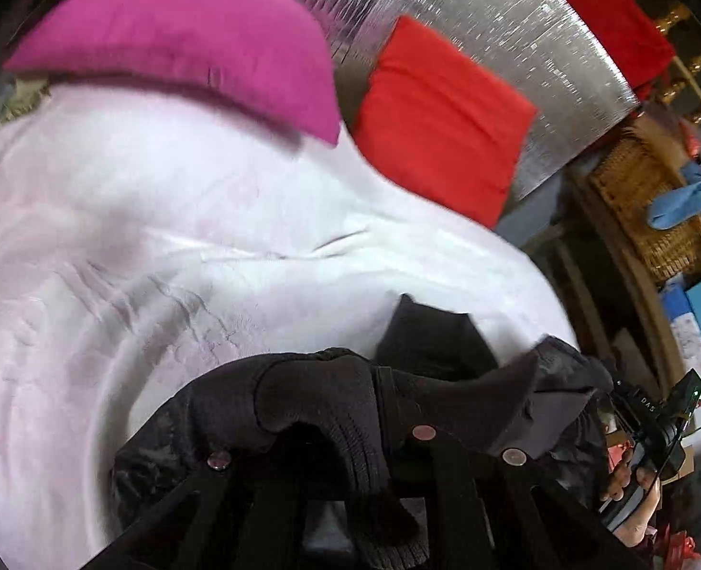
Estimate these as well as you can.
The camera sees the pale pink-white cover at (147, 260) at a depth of 20.0 cm.
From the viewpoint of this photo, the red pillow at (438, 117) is 47.9 cm away.
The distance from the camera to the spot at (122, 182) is 19.4 cm.
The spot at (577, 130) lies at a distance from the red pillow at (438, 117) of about 47.2 cm.
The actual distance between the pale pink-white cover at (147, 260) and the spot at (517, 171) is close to 88.2 cm.
